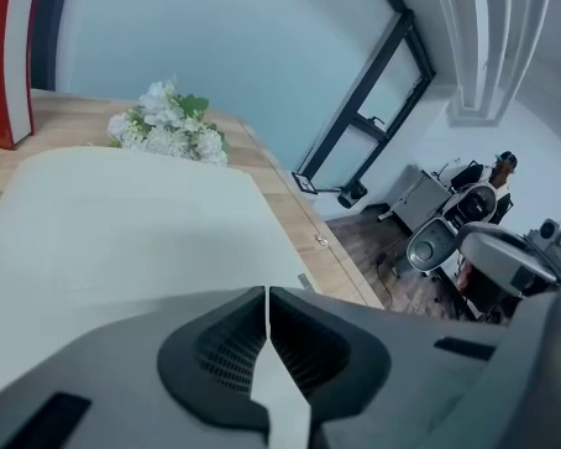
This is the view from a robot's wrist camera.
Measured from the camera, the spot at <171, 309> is 0.107 m away.
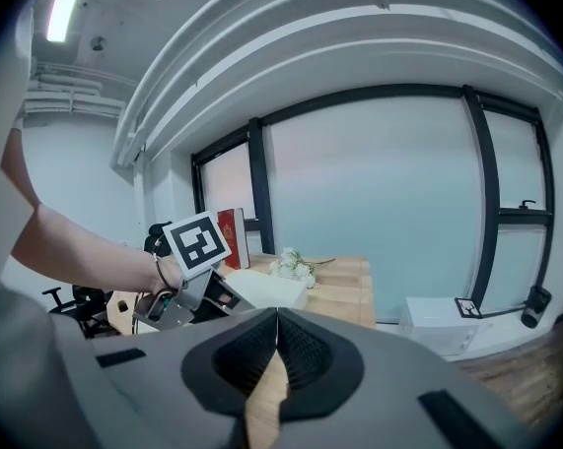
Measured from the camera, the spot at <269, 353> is 0.086 m away.
